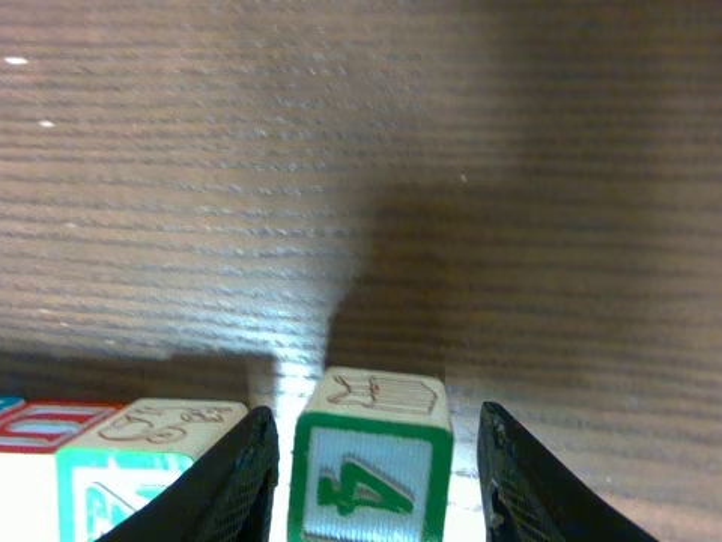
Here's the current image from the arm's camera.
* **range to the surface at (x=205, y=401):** 12.6 centimetres
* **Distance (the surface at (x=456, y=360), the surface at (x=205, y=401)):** 6.5 centimetres
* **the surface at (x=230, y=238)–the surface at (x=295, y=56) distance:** 4.7 centimetres
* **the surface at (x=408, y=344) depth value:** 11.9 centimetres
